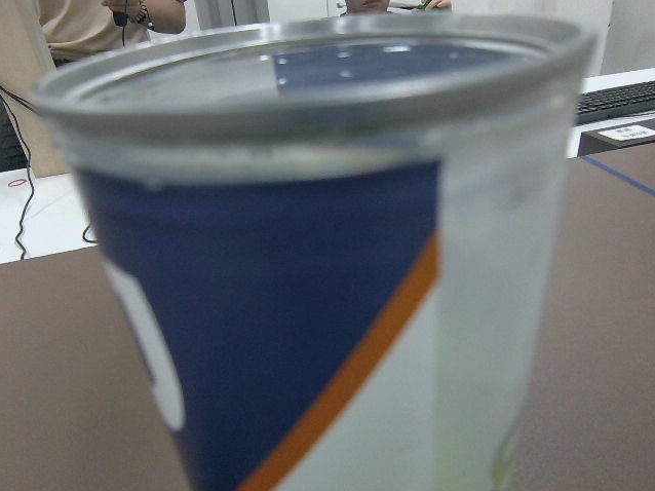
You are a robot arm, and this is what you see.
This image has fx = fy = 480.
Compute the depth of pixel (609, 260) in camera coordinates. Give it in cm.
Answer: 40.4
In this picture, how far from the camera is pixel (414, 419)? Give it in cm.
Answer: 16.6
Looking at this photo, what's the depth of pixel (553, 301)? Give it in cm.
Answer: 36.7
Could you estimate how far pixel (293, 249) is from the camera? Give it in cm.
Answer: 13.4
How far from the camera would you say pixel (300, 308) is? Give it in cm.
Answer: 13.8
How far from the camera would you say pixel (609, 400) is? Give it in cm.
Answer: 28.5
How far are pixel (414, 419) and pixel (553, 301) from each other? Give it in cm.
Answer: 24.8
